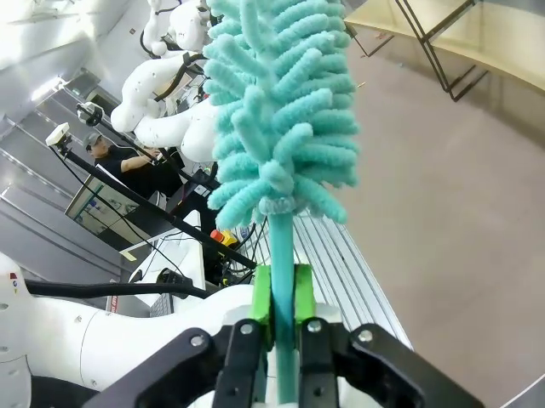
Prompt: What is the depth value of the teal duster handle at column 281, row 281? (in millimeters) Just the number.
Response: 126

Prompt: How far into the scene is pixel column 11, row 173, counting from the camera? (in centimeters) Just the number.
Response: 256.3

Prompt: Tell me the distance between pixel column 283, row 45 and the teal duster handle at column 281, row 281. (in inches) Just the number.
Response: 3.7

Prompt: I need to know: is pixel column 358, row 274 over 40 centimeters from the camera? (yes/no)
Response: yes

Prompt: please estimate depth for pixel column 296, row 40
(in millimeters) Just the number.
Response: 106

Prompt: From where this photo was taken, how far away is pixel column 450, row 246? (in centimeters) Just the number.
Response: 46.1

